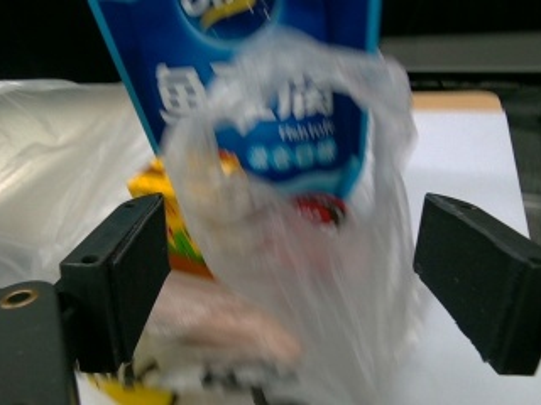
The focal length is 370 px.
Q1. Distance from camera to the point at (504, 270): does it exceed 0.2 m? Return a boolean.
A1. False

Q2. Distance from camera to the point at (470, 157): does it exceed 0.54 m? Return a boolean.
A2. False

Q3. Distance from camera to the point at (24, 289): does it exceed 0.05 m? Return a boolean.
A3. True

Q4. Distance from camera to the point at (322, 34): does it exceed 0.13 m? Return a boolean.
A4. True

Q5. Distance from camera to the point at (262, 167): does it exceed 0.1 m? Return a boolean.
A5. True

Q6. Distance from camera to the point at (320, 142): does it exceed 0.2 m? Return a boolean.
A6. True

